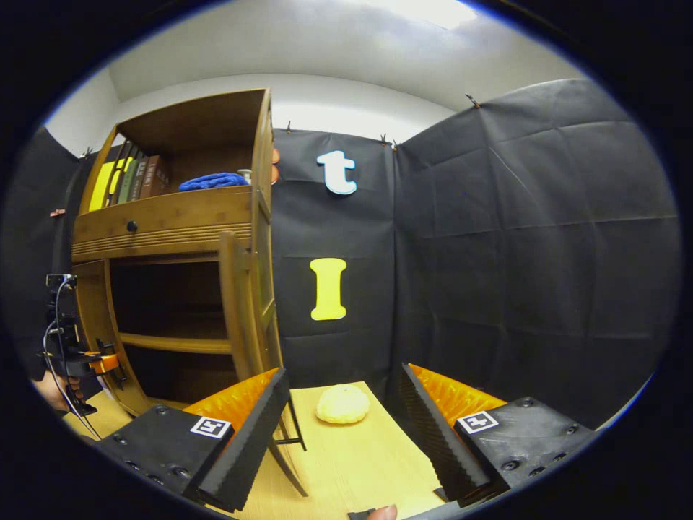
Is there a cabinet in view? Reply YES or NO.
YES
